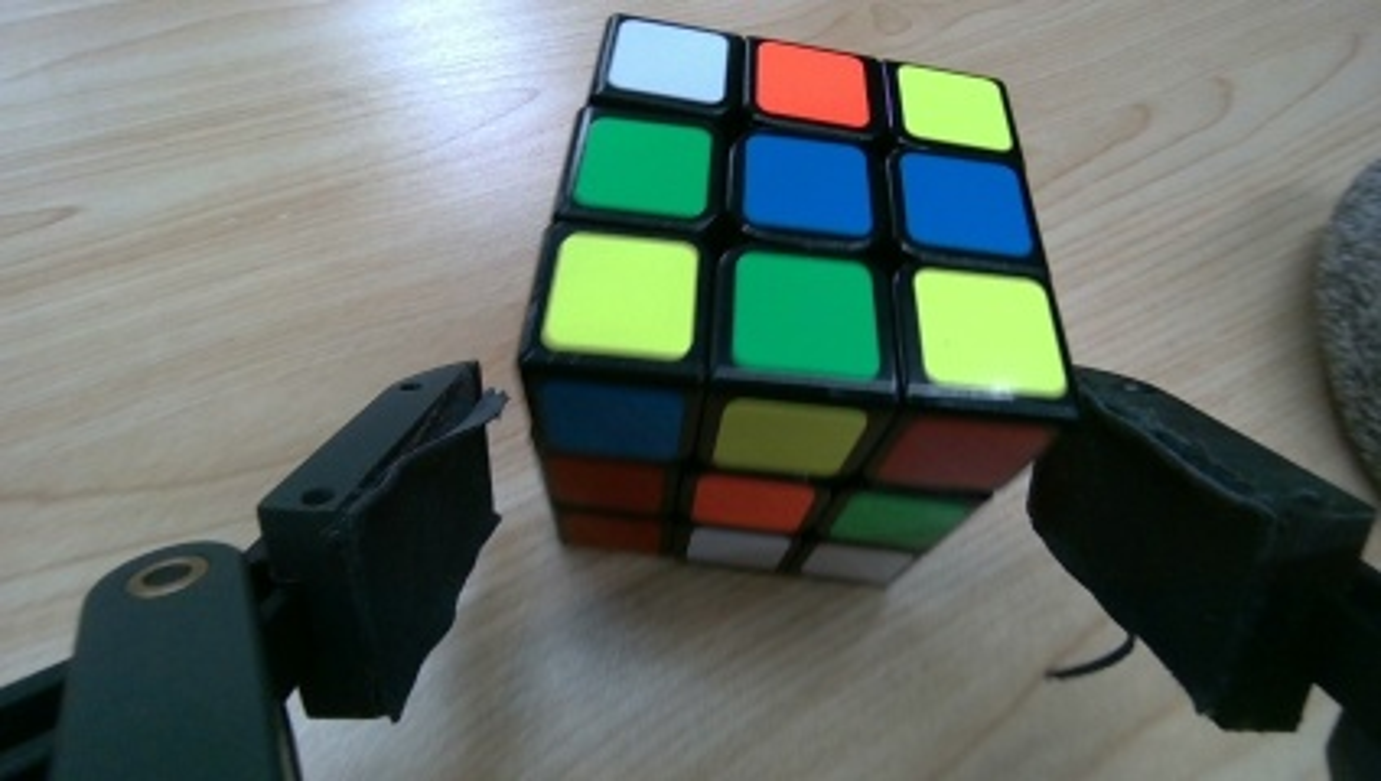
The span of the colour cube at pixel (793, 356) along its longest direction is 74mm.
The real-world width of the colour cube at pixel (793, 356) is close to 50mm.
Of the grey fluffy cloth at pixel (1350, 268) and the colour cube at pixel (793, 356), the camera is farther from the grey fluffy cloth.
